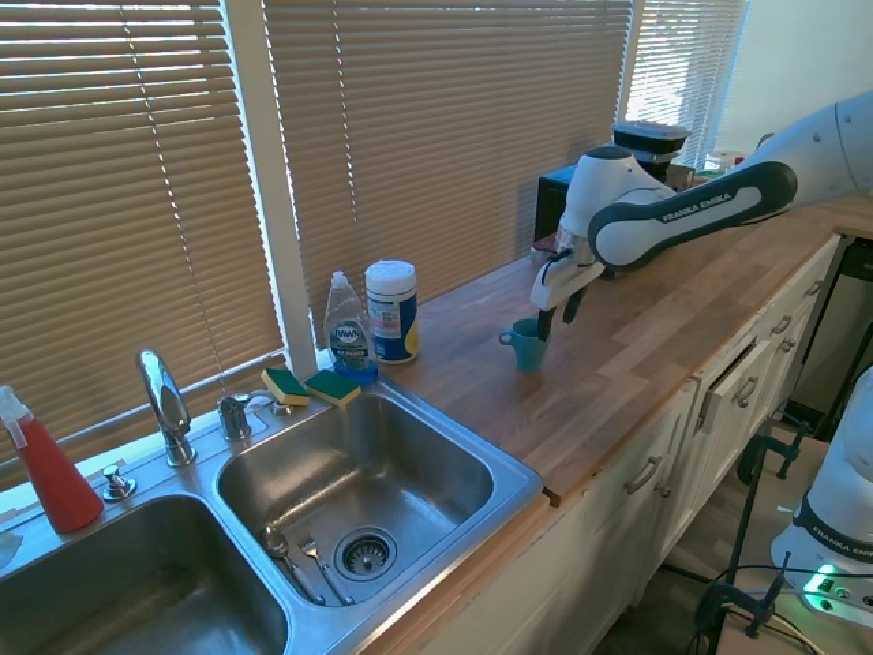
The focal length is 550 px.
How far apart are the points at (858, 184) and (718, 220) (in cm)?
14.9
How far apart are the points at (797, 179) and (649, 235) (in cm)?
17.1
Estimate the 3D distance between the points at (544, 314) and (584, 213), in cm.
19.7
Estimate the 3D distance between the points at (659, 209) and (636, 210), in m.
0.030
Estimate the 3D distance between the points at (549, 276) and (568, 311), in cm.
19.3
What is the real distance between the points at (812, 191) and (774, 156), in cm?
6.1
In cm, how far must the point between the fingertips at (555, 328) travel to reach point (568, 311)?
4.4
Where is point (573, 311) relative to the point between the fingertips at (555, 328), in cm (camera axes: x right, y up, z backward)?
3.5, 3.1, -0.5
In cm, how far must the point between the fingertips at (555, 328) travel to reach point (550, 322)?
6.8
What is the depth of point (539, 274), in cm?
89.6
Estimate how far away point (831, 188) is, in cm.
64.5
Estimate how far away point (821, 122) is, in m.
0.634
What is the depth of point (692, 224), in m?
0.702
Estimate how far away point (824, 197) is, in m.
0.658
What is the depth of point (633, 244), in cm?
74.2
